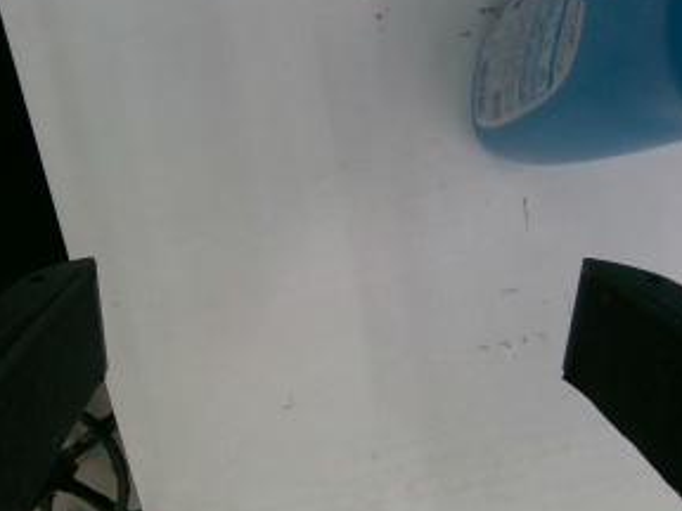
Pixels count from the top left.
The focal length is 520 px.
How far from the camera would you say the point at (x=24, y=204) is? (Unit: millimetres) No need to be exact. Tell me briefly.
Measured from the camera, the point at (x=24, y=204) is 403 mm away.
How far back from the lens is the point at (x=576, y=490)? (Unit: millimetres) No need to be exact. Tell me briefly.
In this image, the depth of the point at (x=576, y=490) is roughly 286 mm.
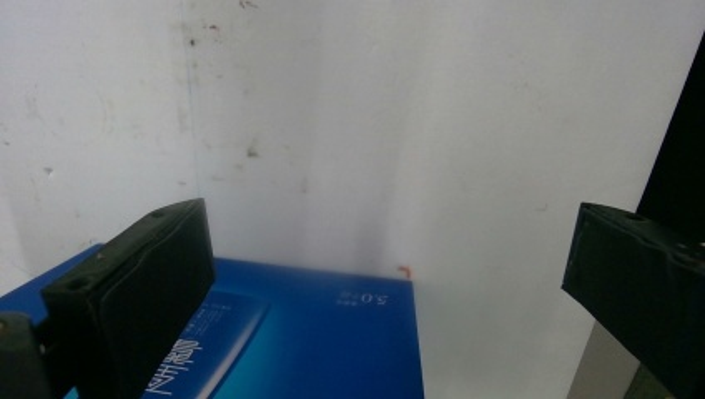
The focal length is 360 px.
How far from the camera would you say the point at (x=634, y=270) is? (Unit: millimetres) No need to be exact. Tell me briefly.
Measured from the camera, the point at (x=634, y=270) is 72 mm away.
How far back from the lens is the point at (x=527, y=178)? (Unit: millimetres) No need to be exact. Tell me briefly.
In this image, the depth of the point at (x=527, y=178) is roughly 235 mm.
